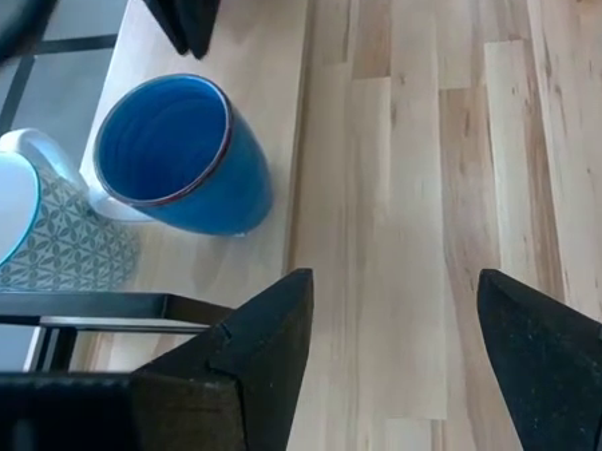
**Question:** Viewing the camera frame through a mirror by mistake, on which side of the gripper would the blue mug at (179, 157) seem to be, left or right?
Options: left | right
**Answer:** right

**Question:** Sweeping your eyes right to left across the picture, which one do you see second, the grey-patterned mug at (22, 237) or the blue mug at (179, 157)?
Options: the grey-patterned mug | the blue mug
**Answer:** the grey-patterned mug

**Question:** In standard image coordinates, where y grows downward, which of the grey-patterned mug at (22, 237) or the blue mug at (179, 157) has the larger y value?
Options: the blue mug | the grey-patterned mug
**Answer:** the grey-patterned mug

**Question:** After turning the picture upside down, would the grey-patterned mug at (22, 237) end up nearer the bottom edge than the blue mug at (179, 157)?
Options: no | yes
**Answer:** no

